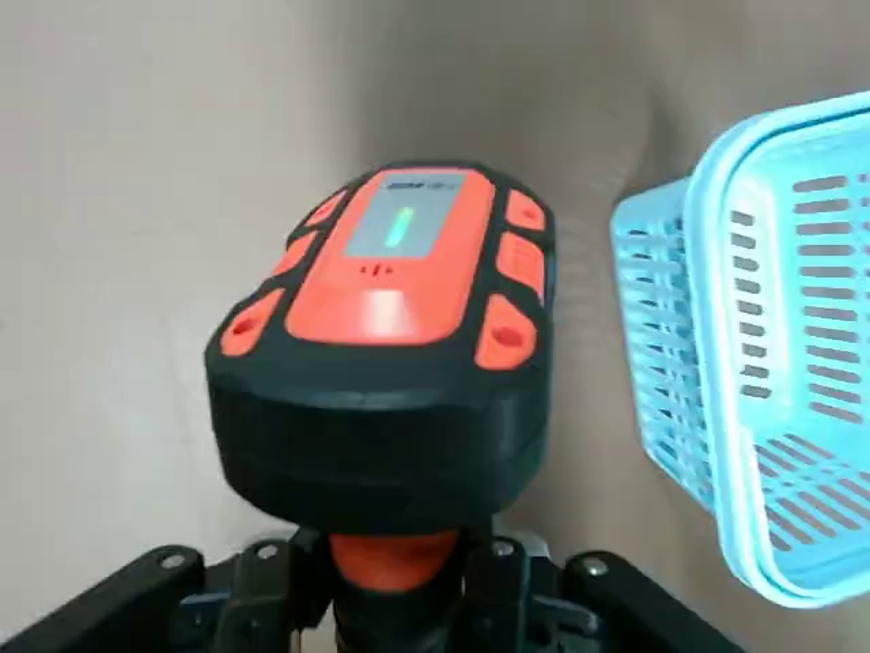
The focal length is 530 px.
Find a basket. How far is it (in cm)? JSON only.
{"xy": [744, 257], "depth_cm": 49.9}
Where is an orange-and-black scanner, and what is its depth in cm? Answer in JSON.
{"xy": [378, 377], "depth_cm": 7.9}
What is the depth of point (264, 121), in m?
0.410
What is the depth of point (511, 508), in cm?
49.8
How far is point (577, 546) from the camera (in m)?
0.516
